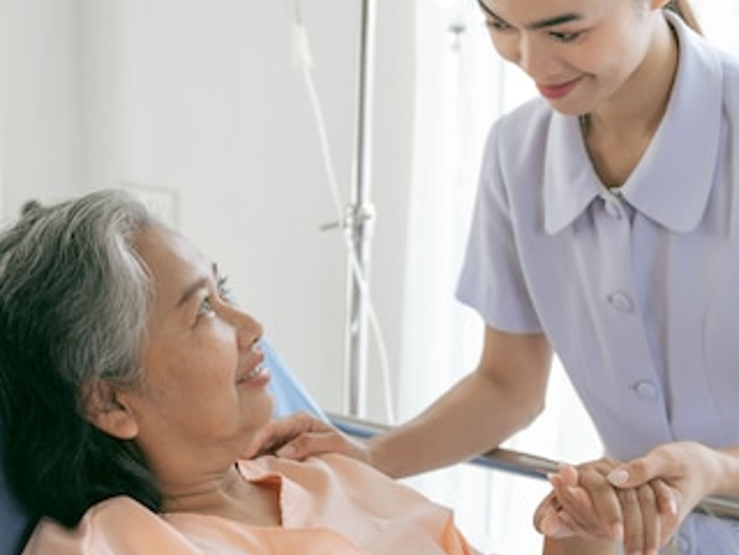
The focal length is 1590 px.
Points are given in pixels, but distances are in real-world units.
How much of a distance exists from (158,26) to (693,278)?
2061 mm

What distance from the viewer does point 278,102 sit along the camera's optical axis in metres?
3.43

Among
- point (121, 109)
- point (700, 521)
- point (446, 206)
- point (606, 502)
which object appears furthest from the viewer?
point (121, 109)

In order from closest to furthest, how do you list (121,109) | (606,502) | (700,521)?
1. (606,502)
2. (700,521)
3. (121,109)

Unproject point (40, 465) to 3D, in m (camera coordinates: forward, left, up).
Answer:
(1.70, 0.35, -0.20)

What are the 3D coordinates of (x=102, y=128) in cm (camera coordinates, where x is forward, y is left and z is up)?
(380, 63, 35)

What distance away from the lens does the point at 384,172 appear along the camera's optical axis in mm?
3260

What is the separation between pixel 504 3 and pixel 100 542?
0.70 m

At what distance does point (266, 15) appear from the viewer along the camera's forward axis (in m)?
3.41

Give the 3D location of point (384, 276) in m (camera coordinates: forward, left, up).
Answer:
(3.30, -0.03, 0.00)

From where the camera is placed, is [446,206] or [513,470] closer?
[513,470]

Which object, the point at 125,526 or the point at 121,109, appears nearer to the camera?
the point at 125,526

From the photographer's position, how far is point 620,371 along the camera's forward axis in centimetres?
190

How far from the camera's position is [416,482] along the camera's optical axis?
319 centimetres

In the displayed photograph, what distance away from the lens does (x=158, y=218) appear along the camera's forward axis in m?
1.78

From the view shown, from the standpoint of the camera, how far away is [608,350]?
190 centimetres

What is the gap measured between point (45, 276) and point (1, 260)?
0.08 meters

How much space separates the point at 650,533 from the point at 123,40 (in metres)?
2.47

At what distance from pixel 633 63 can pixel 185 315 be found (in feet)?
1.84

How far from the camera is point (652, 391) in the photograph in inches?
74.1

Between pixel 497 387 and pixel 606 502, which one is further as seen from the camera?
pixel 497 387

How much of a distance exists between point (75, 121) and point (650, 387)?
88.7 inches

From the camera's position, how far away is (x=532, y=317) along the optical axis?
81.5 inches
